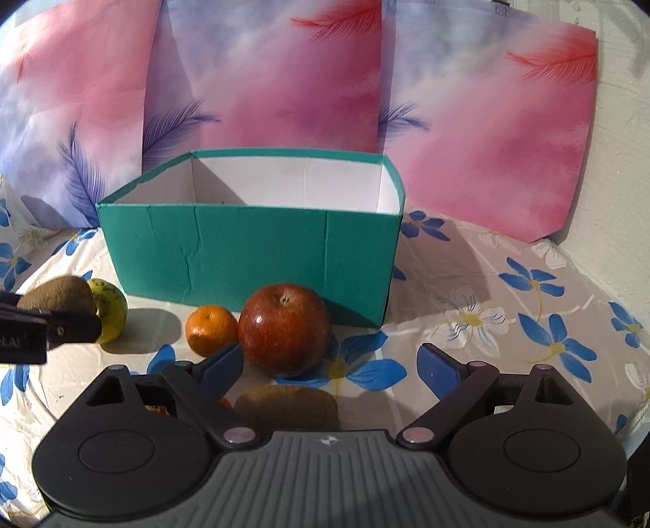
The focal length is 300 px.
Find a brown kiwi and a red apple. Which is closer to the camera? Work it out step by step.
Brown kiwi: pixel (269, 407), depth: about 16.2 cm
Red apple: pixel (285, 329), depth: about 19.6 cm
Comparison: 16.2 < 19.6
Closer: brown kiwi
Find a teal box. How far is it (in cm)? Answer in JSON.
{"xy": [213, 226], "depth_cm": 22.0}
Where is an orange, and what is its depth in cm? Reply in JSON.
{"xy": [211, 327], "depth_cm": 21.4}
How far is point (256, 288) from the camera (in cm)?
25.3
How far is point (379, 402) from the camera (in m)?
0.203
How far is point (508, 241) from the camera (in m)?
0.425
